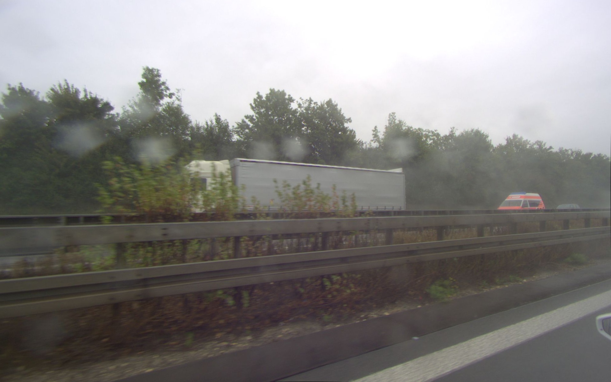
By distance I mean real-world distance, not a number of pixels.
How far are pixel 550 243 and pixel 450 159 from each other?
145 ft

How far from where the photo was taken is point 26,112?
22.4 meters

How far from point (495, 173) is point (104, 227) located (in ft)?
183

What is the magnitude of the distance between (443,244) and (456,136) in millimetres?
49112

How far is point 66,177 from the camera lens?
74.3ft

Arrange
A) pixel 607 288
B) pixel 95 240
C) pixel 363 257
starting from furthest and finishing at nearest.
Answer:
pixel 607 288
pixel 363 257
pixel 95 240

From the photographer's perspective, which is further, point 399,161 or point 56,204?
point 399,161

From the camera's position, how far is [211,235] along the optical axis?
12.3ft

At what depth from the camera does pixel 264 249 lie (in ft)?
13.4

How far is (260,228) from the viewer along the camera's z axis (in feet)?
13.1

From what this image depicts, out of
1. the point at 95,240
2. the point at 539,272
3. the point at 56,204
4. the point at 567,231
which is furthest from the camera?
the point at 56,204

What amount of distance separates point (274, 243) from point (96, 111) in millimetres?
27683

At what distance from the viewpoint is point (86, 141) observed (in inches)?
949

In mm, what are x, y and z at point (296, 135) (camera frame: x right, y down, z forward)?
(-1234, -6128, 34784)

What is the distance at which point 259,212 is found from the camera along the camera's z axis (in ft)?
14.1

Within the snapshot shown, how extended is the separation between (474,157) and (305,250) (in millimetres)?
51907

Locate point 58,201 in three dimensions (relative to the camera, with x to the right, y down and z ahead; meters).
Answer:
(-17.25, 0.52, 21.70)

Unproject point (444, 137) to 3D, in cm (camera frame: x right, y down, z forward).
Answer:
(2185, -866, 5019)

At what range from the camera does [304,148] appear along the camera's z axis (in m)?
35.9

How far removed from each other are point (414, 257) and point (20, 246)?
16.1 ft

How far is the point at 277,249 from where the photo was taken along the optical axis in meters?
4.35

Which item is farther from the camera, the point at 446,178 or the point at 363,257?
the point at 446,178

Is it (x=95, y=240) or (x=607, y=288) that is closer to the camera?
(x=95, y=240)
